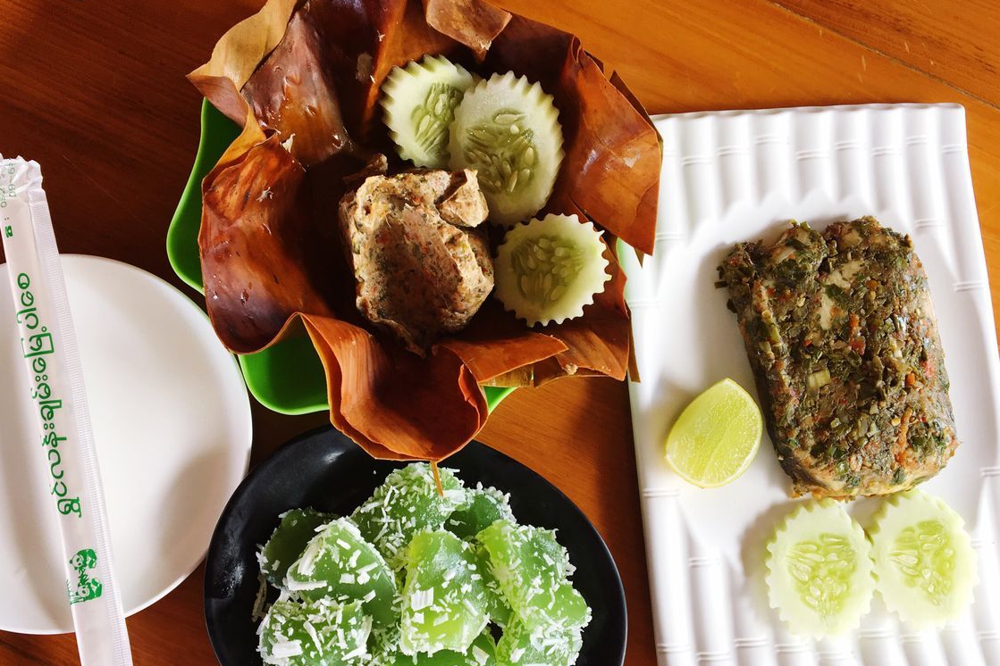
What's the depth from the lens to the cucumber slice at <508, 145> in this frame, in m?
That's 0.398 m.
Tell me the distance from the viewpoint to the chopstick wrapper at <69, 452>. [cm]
About 43.9 cm from the camera.
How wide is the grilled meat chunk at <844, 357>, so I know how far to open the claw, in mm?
My estimate is 80 mm.
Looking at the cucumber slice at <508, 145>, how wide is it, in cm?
Maybe 4.1 cm.
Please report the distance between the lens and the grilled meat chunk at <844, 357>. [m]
Somewhere near 0.472 m.
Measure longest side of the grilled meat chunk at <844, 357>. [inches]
Approximately 4.7 in.
